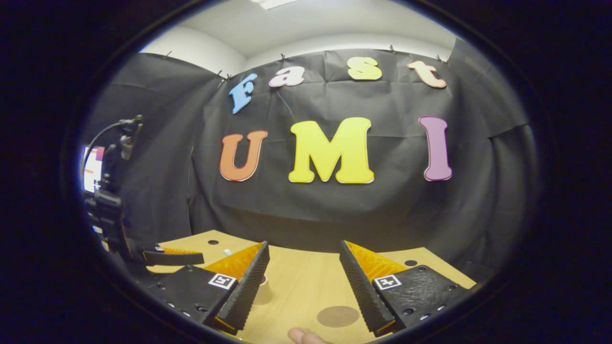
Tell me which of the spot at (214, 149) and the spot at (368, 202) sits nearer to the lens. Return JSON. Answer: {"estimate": "spot at (368, 202)"}
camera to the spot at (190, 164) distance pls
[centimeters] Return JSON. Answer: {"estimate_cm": 90.8}
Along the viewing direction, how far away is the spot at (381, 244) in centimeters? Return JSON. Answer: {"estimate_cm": 53.2}
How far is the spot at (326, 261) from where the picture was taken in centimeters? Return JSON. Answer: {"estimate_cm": 51.5}
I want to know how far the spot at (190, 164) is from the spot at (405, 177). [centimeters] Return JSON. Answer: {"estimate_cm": 133.7}
